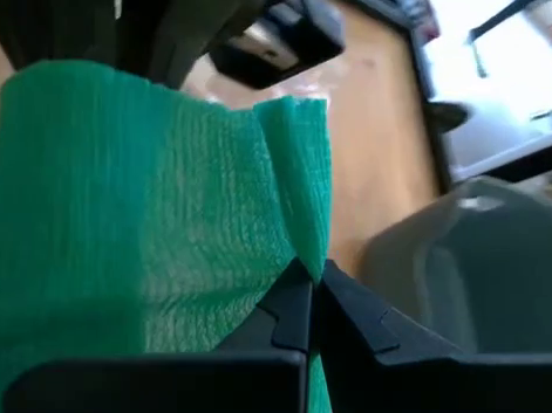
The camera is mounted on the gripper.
depth at the spot at pixel (184, 178) - 10 centimeters
the spot at pixel (421, 291) depth estimate - 29 centimeters
depth order the spot at pixel (536, 48) vs the spot at pixel (483, 80) - farther - the spot at pixel (536, 48)
the spot at pixel (539, 53) distance to camera - 337 centimeters
